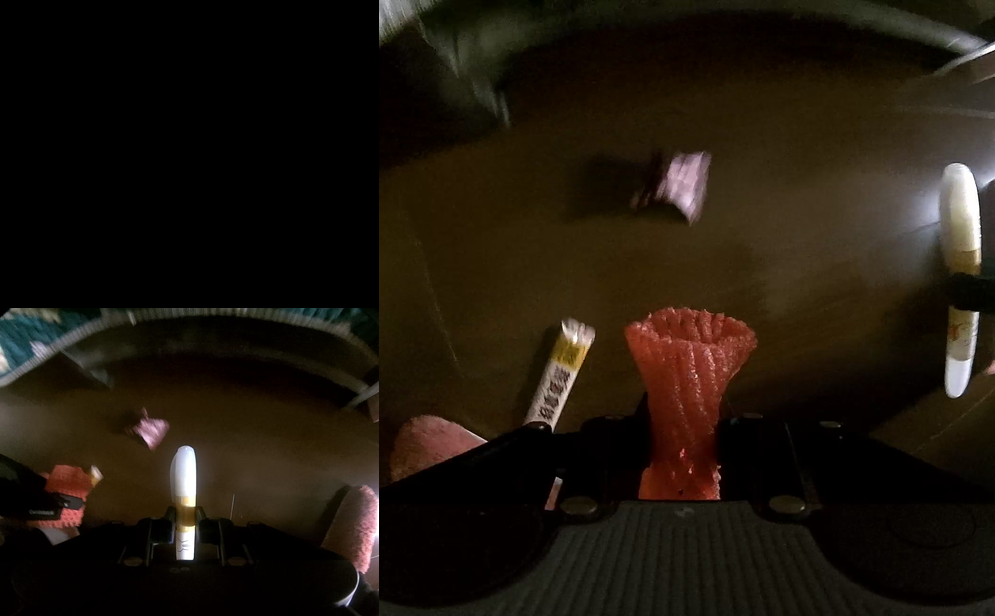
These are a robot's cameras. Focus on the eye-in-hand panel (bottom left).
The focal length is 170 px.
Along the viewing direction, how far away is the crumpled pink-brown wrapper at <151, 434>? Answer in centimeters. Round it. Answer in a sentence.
Looking through the camera, the crumpled pink-brown wrapper at <151, 434> is about 31 centimeters away.
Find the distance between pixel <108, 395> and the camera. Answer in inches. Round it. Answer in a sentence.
Pixel <108, 395> lies at roughly 14 inches from the camera.
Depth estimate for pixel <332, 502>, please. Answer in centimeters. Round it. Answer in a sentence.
Measured from the camera, pixel <332, 502> is 26 centimeters away.
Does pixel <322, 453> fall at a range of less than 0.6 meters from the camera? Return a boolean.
true
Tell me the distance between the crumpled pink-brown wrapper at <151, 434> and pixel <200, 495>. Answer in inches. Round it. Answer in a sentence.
The estimated distance from pixel <200, 495> to the crumpled pink-brown wrapper at <151, 434> is 5 inches.
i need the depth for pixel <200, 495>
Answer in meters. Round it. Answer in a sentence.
From where the picture was taken, pixel <200, 495> is about 0.30 meters away.
